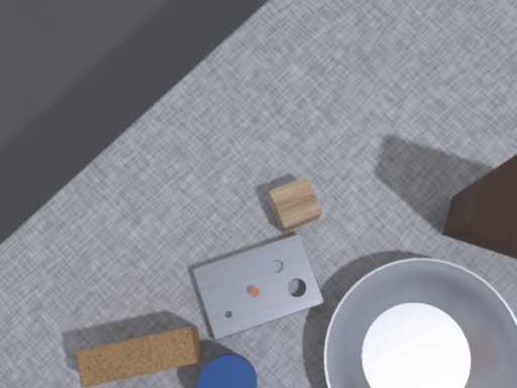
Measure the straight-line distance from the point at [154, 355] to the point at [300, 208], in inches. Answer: 5.4
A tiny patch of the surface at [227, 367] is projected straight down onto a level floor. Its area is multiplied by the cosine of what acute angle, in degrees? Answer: 0
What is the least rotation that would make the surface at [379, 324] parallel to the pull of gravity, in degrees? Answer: 89
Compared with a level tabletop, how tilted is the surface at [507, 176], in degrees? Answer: 90
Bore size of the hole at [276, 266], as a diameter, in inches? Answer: 0.4
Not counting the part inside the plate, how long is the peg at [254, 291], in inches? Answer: 0.3
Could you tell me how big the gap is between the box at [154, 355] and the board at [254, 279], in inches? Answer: 0.4
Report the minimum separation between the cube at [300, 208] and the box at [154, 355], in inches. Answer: 3.6
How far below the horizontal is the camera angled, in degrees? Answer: 79
